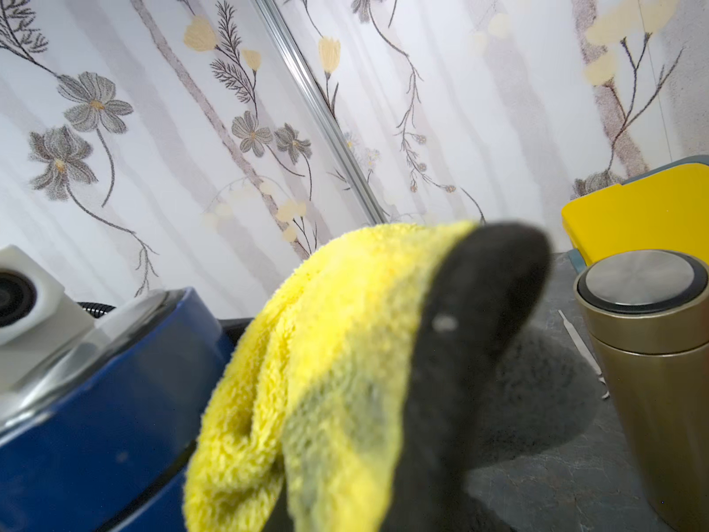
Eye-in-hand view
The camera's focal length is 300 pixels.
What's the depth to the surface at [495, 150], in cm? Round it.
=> It's about 62 cm away.
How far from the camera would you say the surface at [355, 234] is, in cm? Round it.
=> Around 8 cm.
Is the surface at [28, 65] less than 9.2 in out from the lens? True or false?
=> False
